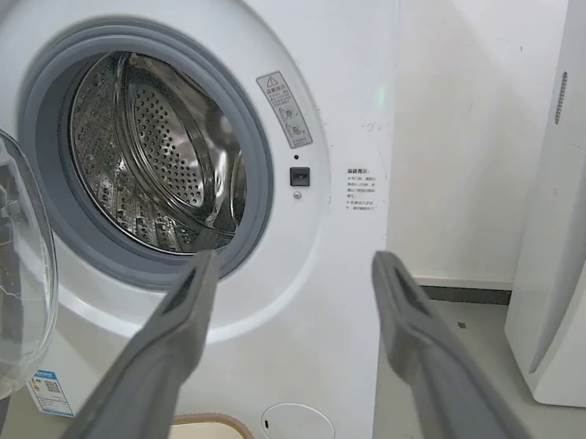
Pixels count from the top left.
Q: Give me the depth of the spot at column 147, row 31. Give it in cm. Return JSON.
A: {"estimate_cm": 41.0}
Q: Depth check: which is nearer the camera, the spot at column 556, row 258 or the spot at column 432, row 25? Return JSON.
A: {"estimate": "spot at column 556, row 258"}
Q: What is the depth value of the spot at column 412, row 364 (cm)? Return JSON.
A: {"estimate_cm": 8.1}
